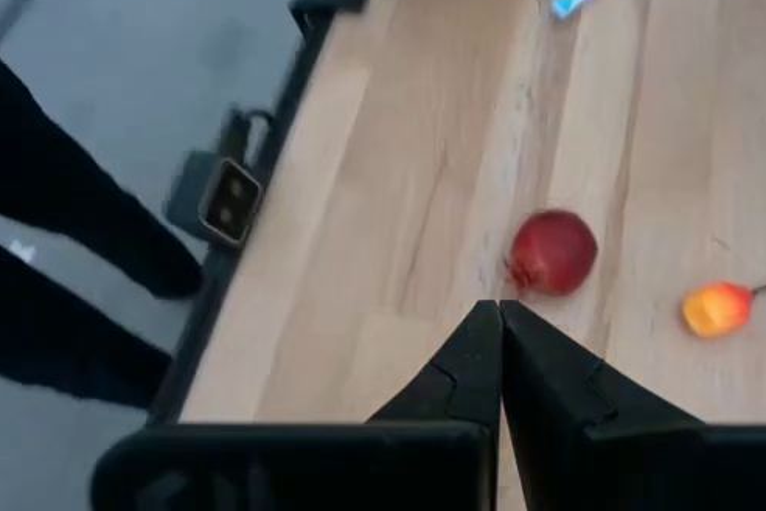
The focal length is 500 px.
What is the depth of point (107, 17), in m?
1.66
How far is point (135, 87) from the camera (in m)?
1.53
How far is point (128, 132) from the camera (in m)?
1.47
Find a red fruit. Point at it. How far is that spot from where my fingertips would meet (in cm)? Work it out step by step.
Where the fingertips would meet: at (495, 319), depth ≈ 10.9 cm
Red fruit: at (553, 252), depth ≈ 25.9 cm
Ahead = object depth − fingertip depth = 25.9 − 10.9 = 15.0 cm
Right of the fingertips ≈ 4.5 cm
Down from the fingertips ≈ -0.9 cm
Total distance = √(ahead² + right² + down²) = √(15.0² + 4.5² + (-0.9)²) = 15.7 cm
